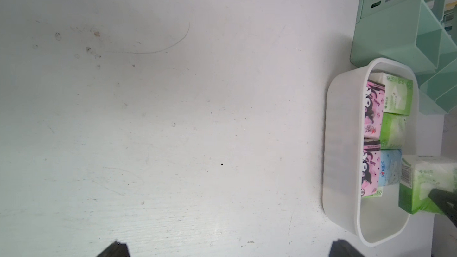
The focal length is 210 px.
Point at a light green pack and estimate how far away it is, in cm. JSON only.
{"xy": [397, 86], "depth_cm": 32.0}
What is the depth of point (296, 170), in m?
0.309
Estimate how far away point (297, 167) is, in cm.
31.0
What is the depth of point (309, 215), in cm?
32.7
